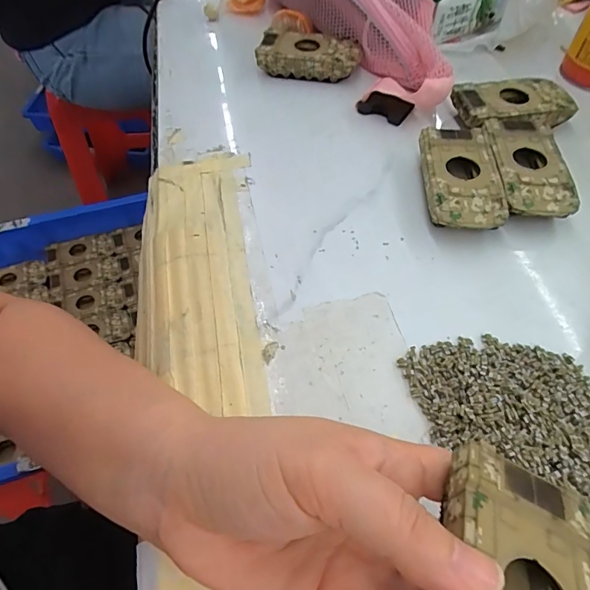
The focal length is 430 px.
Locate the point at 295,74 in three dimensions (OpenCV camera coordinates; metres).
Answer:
(0.000, -0.214, 0.413)

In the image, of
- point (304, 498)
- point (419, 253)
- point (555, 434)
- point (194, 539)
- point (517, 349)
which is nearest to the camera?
point (304, 498)

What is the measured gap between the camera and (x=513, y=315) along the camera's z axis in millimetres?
265

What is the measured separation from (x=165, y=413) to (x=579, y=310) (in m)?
0.258

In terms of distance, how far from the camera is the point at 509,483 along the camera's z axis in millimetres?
150

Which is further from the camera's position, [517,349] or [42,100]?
[42,100]

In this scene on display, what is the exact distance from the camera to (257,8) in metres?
0.500

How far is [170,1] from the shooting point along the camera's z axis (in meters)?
0.496

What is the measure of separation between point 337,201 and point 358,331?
0.364ft

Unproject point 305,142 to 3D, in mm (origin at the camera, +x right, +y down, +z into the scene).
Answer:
(9, -130, 362)

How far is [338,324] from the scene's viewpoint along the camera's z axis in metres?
0.266

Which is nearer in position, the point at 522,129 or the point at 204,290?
the point at 204,290

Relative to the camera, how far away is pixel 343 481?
125 mm

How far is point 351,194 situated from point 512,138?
130 millimetres

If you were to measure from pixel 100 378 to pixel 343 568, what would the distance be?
0.459 ft

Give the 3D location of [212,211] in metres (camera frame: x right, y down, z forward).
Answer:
(-0.061, -0.061, 0.314)

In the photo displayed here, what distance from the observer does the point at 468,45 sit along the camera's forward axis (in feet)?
1.442

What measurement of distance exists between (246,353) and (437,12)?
39.2cm

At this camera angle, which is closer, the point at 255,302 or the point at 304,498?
the point at 304,498

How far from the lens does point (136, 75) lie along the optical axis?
2.685ft

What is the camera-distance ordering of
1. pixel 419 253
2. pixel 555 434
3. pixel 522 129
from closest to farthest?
pixel 555 434 < pixel 419 253 < pixel 522 129

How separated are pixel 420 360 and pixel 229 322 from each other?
0.382 ft

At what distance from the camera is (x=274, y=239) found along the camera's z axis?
303 mm
